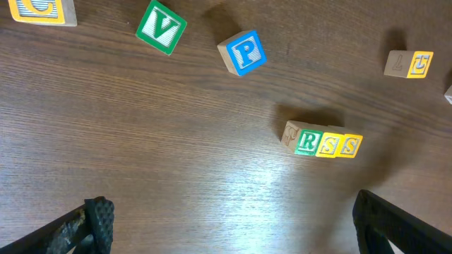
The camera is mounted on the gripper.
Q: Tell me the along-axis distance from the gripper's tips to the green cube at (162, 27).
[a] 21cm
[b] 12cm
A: [b] 12cm
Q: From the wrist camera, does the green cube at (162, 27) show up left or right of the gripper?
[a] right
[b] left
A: [b] left
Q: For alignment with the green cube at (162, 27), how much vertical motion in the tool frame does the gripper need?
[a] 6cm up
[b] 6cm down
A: [a] 6cm up
